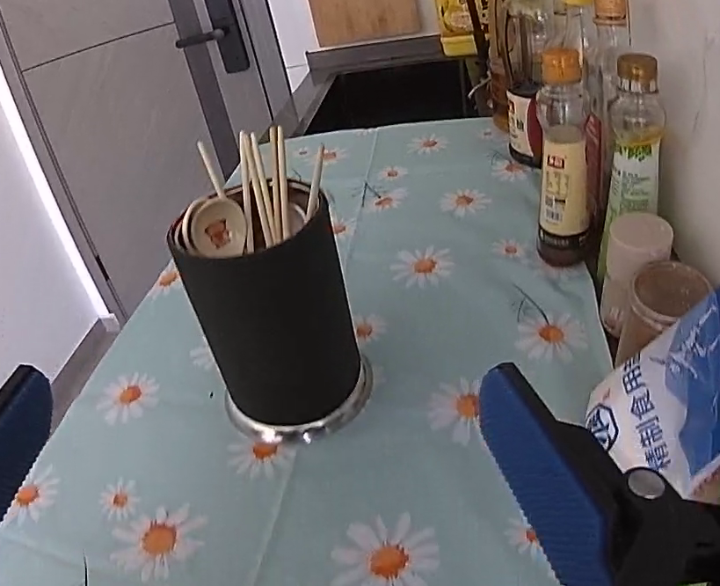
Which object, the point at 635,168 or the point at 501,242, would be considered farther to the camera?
the point at 501,242

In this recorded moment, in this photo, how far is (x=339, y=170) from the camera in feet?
2.480

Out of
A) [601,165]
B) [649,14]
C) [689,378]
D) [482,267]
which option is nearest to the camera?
[689,378]

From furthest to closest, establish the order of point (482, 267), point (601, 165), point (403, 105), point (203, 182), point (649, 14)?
point (203, 182) > point (403, 105) > point (482, 267) > point (601, 165) > point (649, 14)

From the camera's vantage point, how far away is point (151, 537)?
33.4 cm

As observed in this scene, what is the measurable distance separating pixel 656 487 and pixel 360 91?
4.051 ft

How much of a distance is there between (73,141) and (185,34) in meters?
0.563

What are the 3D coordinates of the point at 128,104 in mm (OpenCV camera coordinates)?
(-675, -553, 1420)

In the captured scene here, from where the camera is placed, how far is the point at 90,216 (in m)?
1.691

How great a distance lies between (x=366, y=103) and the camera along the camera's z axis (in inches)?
47.96

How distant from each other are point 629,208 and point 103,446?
1.556ft

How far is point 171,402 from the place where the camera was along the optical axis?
1.449 feet

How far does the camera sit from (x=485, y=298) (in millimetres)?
488

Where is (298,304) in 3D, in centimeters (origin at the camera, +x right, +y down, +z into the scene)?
(-3.8, 0.7, 33.4)

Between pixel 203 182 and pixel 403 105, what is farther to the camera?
pixel 203 182

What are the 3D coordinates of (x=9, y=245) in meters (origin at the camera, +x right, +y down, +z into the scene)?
(-1.150, -0.133, 1.510)

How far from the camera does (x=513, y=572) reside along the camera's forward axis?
11.22 inches

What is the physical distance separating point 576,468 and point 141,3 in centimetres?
152.0

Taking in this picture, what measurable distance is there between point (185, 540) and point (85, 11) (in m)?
1.475

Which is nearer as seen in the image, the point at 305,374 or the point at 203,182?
the point at 305,374

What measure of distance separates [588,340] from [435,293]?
0.153m

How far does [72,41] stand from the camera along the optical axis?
4.252 feet

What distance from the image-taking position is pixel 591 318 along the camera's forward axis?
0.434 metres
